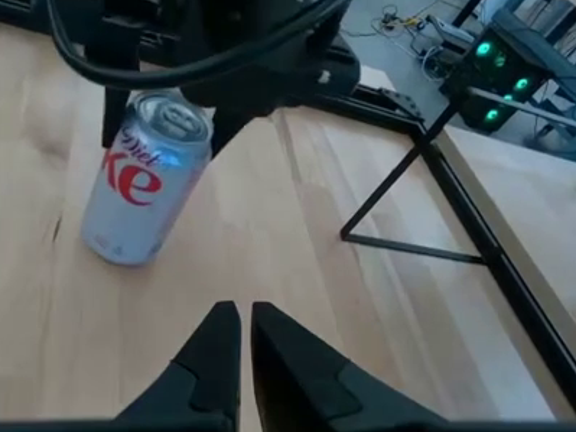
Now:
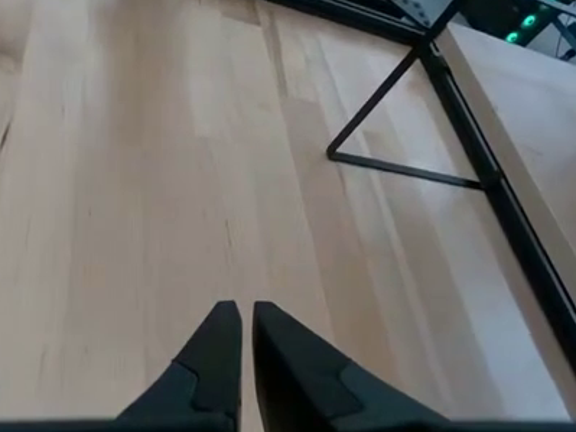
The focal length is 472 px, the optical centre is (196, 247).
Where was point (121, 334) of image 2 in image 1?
hidden
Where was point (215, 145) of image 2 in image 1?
[241, 230]
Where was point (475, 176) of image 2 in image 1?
[477, 252]
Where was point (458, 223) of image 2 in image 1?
[465, 296]
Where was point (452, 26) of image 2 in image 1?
[449, 129]
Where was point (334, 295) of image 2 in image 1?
hidden
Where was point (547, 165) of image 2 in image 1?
[545, 249]
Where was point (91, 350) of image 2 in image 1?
hidden
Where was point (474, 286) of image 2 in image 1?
[487, 357]
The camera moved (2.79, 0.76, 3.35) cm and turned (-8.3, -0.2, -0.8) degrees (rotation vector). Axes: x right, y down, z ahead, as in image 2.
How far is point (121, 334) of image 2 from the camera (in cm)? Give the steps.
Same point in image 1: hidden, so can't triangulate
Depth ≈ 28.3 cm
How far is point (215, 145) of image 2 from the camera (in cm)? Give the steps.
Same point in image 1: (241, 230)
Lens distortion: small
Without the rotation = (241, 230) rotated by (8.3, 0.2, 0.8) degrees = (244, 161)
Disparity in x = 244 - 215 = 29 px
Pixels from centre = 244 - 196 = 48 px
Depth = (focal length · move right - pixels from centre · move ahead) / disparity = (472 · 2.79 - 48 · 3.35) / 29 = (1316.88 - 160.8) / 29 = 1156.08 / 29 = 39.9 cm
